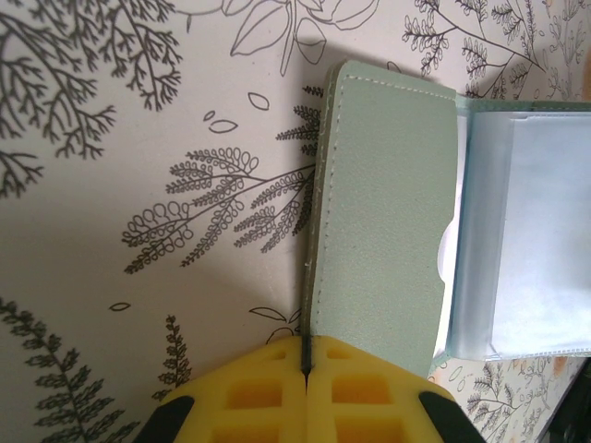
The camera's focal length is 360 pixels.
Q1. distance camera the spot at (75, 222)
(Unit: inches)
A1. 2.3 in

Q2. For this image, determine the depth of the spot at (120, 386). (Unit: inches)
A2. 2.7 in

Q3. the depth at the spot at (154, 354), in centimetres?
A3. 7.1 cm

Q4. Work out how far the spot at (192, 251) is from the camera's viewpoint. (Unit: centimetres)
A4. 7.3 cm

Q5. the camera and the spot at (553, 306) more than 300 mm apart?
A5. no

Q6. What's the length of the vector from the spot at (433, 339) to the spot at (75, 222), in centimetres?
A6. 11.6 cm

